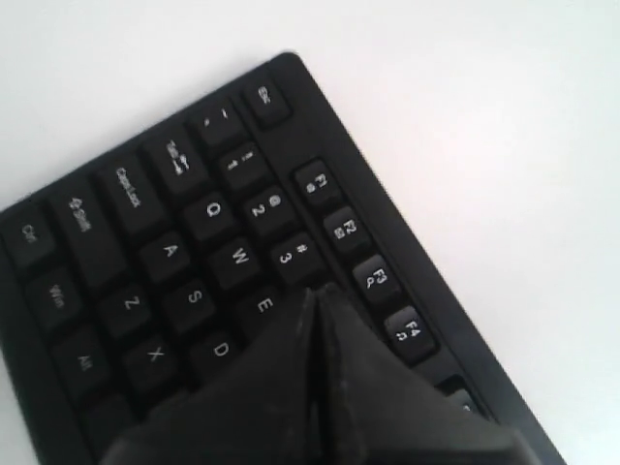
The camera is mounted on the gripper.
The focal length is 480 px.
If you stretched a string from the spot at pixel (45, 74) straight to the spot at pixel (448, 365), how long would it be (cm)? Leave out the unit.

19.0

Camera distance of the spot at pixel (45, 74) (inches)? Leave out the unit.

7.8

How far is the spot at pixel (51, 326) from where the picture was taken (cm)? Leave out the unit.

16.0

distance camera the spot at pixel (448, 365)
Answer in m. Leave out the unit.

0.149

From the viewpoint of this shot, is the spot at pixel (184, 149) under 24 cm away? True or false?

True

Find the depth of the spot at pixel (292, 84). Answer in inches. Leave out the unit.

7.0

